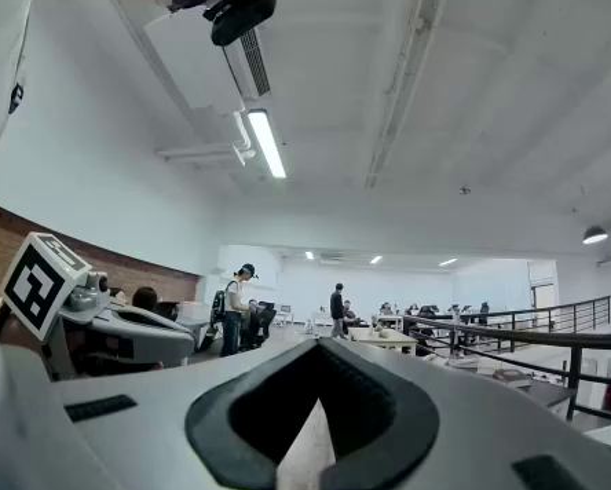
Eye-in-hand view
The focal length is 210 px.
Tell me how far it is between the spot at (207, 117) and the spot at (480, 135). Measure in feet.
12.9 ft
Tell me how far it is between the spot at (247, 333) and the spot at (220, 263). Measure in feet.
4.9 ft
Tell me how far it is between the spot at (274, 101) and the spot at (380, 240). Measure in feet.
9.4 ft
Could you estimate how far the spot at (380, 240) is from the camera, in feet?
Estimated at 12.1 ft.
